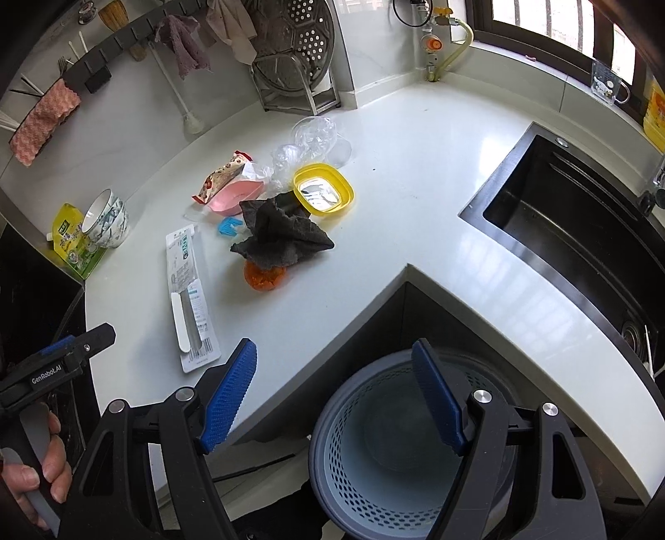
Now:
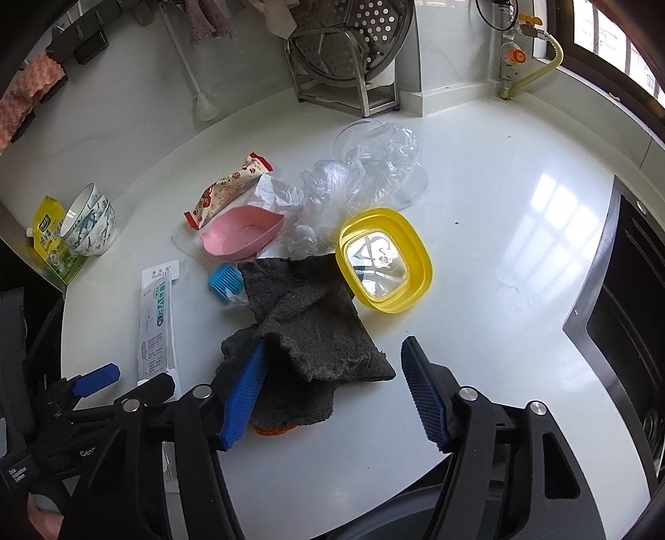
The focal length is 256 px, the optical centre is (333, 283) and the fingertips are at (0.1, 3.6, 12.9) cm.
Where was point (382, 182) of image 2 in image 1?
[315, 149]
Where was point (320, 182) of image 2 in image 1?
[281, 155]
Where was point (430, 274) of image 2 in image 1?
[353, 195]
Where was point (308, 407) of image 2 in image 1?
[283, 257]
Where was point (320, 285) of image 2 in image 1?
[286, 206]
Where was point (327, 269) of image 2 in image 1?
[289, 198]
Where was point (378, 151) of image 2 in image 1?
[314, 134]
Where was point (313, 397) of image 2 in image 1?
[285, 250]
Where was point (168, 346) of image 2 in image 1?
[193, 267]
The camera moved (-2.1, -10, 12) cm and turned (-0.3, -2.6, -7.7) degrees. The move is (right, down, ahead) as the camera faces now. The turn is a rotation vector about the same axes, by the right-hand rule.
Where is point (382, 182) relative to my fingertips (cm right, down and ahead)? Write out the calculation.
In image 1: (315, 149)
Lens distortion: too large to triangulate
Depth by eye ≈ 17.8 cm
Right of the camera ≈ 3.6 cm
Down from the camera ≈ -7.5 cm
Offset = (right, down, depth) - fingertips = (3.6, -7.5, 17.8) - (0.1, 3.6, 12.9) = (3.5, -11.1, 4.9) cm
Between the fingers? no
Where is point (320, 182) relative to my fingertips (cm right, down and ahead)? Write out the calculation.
In image 1: (281, 155)
Lens distortion: too large to triangulate
Depth by eye ≈ 18.4 cm
Right of the camera ≈ -1.0 cm
Down from the camera ≈ -7.6 cm
Offset = (right, down, depth) - fingertips = (-1.0, -7.6, 18.4) - (0.1, 3.6, 12.9) = (-1.1, -11.2, 5.5) cm
Between the fingers? no
